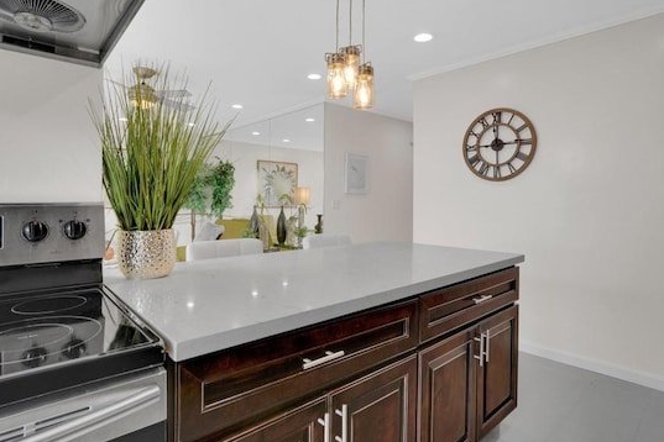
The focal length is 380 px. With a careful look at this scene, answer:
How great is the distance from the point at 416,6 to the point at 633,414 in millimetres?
2818

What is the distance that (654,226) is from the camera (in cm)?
257

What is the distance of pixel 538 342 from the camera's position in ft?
10.3

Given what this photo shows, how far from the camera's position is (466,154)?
11.6 feet

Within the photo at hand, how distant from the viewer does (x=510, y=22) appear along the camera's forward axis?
2.74 metres

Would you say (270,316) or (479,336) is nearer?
(270,316)

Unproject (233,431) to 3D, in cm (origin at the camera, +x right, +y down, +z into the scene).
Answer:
(-22, 47, 86)

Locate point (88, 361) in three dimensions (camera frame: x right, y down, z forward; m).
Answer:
(-0.42, 0.24, 0.66)

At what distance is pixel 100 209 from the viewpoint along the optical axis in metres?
1.15

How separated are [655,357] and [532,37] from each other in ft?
8.03

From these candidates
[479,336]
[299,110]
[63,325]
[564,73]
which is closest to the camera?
[63,325]

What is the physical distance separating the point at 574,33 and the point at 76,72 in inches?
128

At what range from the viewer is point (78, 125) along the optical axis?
119 centimetres

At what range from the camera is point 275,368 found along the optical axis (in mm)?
920

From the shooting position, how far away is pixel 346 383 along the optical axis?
110 cm

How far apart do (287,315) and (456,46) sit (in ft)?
9.97

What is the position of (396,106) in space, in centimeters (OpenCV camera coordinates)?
(87, -157, 514)

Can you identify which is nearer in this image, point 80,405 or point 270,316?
point 80,405

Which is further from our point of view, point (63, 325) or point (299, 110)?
point (299, 110)

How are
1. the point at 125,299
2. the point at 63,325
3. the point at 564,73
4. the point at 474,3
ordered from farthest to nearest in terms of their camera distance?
the point at 564,73, the point at 474,3, the point at 125,299, the point at 63,325

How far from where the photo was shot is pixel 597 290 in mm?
2831

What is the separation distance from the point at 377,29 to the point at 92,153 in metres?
2.34

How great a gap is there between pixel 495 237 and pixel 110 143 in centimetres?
310
